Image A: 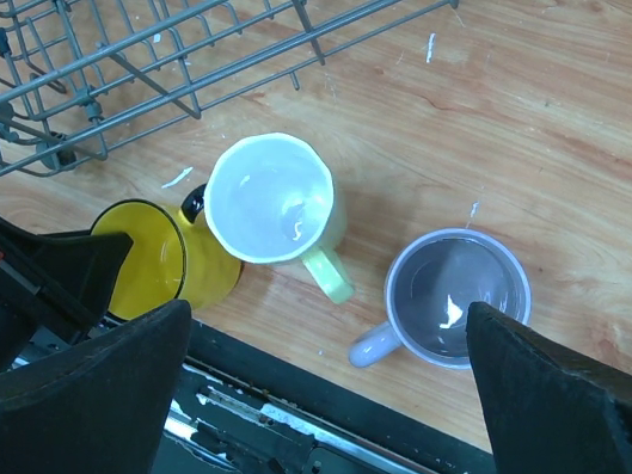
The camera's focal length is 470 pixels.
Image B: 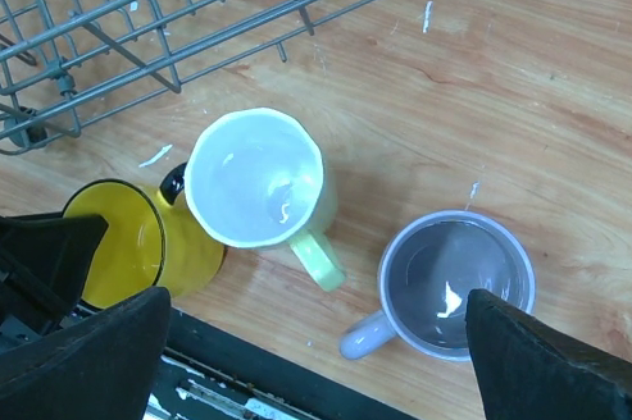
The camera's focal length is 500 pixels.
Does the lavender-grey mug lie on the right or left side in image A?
right
